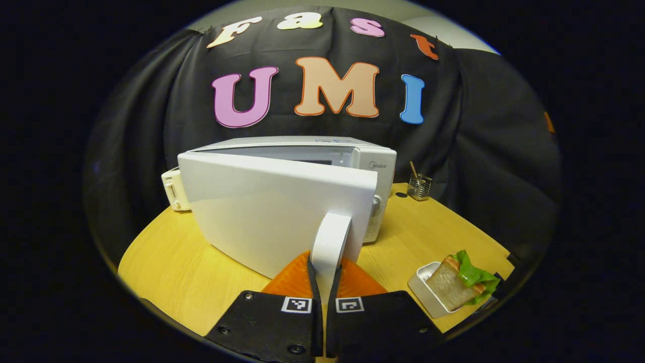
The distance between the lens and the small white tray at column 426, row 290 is 16.6 centimeters.
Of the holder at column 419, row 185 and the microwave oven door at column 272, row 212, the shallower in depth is the microwave oven door.
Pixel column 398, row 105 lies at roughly 59.9 centimeters from the camera.
